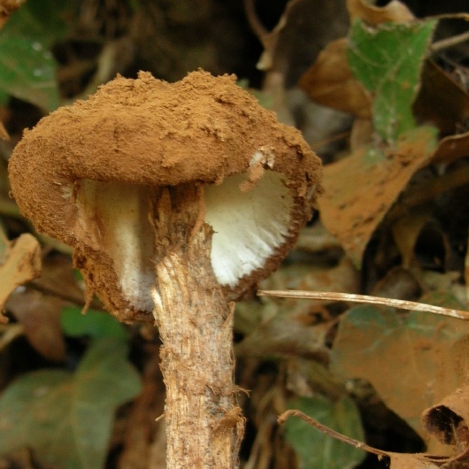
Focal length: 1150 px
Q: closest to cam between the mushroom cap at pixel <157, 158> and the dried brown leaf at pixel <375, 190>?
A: mushroom cap
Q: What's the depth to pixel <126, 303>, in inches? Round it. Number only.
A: 8
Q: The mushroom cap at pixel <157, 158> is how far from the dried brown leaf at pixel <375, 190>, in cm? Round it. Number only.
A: 6
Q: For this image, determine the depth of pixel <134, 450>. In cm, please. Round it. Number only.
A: 25
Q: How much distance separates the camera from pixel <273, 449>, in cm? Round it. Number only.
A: 24
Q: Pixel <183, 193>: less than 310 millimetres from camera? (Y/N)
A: Y
